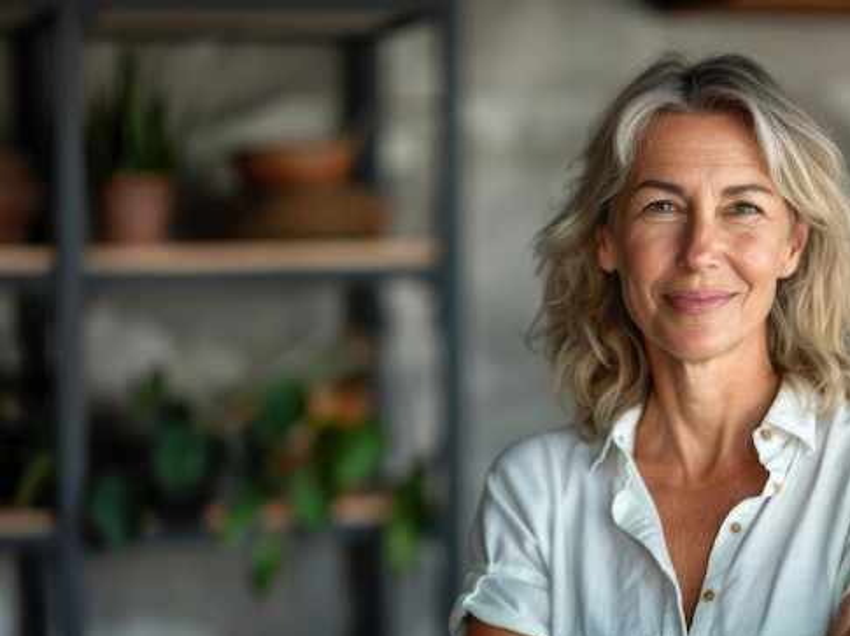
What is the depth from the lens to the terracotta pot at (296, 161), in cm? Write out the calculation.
Edges: (238, 166), (358, 153)
Real span across the line of sight: about 25.5 cm
Span in the image = sqrt((358 - 238)^2 + (166 - 153)^2) = 121 px
Focal length: about 1840 px
Depth = focal length * real span / span in the image = 1840 * 25.5 / 121 = 387.8 cm
